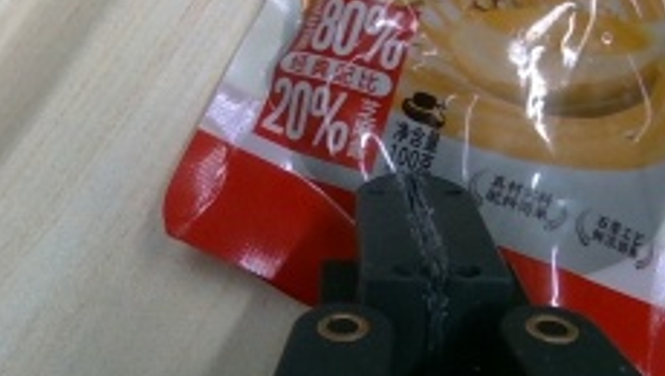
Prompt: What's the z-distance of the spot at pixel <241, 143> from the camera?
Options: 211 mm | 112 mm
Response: 112 mm

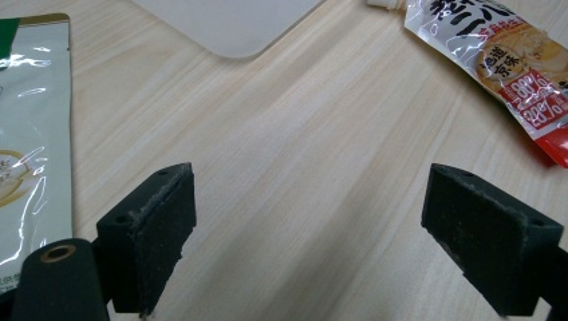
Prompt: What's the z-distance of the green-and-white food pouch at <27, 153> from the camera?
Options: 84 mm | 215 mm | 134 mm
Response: 134 mm

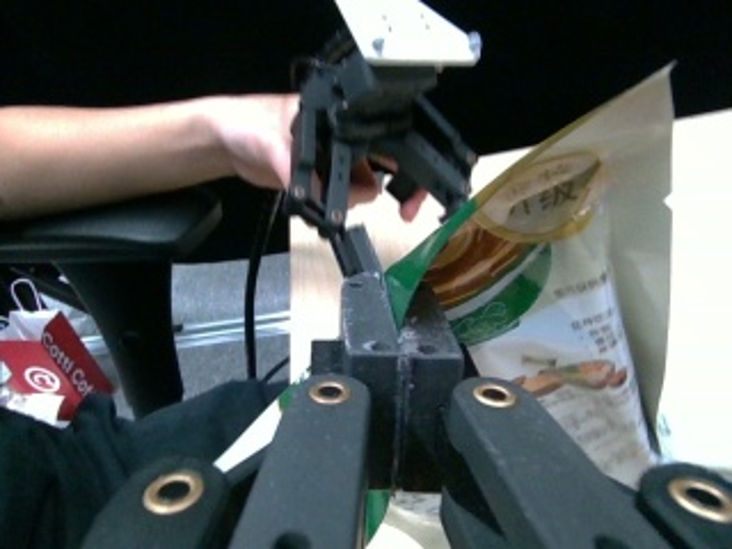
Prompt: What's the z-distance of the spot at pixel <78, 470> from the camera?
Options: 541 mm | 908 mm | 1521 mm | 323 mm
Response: 323 mm

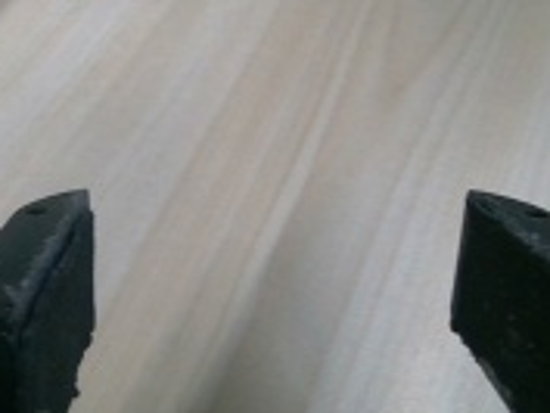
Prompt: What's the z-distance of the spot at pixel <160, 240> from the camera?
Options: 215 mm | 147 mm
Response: 147 mm

